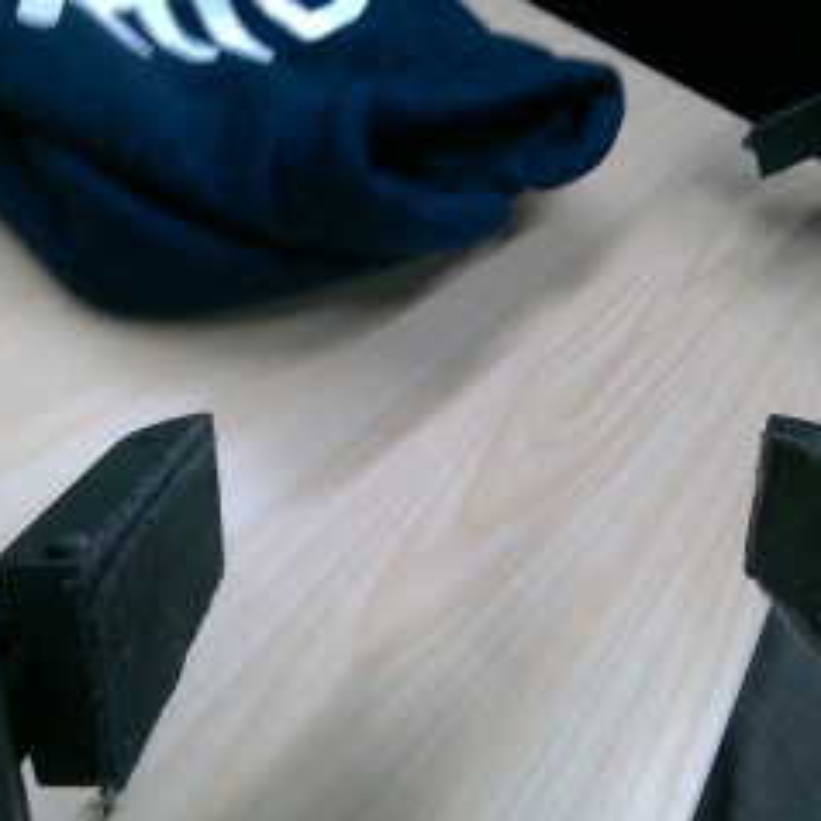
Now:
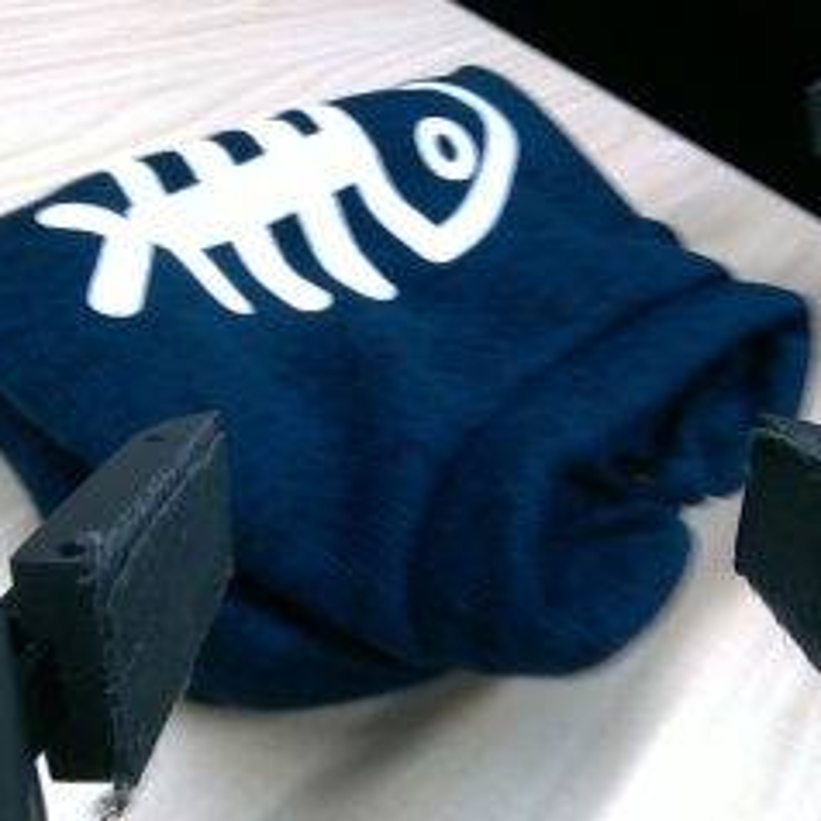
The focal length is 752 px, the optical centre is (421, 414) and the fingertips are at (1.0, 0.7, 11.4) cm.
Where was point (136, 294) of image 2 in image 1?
[56, 11]
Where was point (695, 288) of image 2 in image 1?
[520, 57]
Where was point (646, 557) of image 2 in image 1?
[468, 210]
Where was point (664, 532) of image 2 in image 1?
[483, 198]
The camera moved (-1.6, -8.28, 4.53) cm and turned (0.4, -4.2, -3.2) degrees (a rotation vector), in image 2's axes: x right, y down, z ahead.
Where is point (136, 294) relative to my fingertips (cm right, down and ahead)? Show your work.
Match in image 1: (56, 11)
Lens distortion: small
Corrected for the turn = (56, 11) rotated by (-0.4, 4.2, 3.2) degrees = (145, 12)
Shift in y = 12 − 294 = -282 px
Pixels from centre = 12 − 414 = -402 px
Depth = (focal length × move down − pixels from centre × move ahead) / shift = (752 × (-8.28) − (-402) × 4.53) / (-282) = (-6226.56 − (-1821.06)) / (-282) = -4405.5 / (-282) = 15.6 cm
Right of the camera = (x − centre x) × depth / focal length = (136 − 421) × 15.6 / 752 = -5.9 cm
Down from the camera = (y − centre y) × depth / focal length = (294 − 414) × 15.6 / 752 = -2.5 cm
Offset = (right, down, depth) − fingertips = (-5.9, -2.5, 15.6) − (1.0, 0.7, 11.4) = (-6.9, -3.2, 4.2) cm
Between the fingers? no
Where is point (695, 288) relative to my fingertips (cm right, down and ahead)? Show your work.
Match in image 1: (520, 57)
Lens distortion: small
Corrected for the turn = (520, 57) rotated by (-0.4, 4.2, 3.2) degrees = (596, 66)
Shift in y = 66 − 288 = -222 px
Pixels from centre = 66 − 414 = -348 px
Depth = (focal length × move down − pixels from centre × move ahead) / shift = (752 × (-8.28) − (-348) × 4.53) / (-222) = (-6226.56 − (-1576.44)) / (-222) = -4650.12 / (-222) = 20.9 cm
Right of the camera = (x − centre x) × depth / focal length = (695 − 421) × 20.9 / 752 = 7.6 cm
Down from the camera = (y − centre y) × depth / focal length = (288 − 414) × 20.9 / 752 = -3.5 cm
Offset = (right, down, depth) − fingertips = (7.6, -3.5, 20.9) − (1.0, 0.7, 11.4) = (6.6, -4.2, 9.5) cm
Between the fingers? no
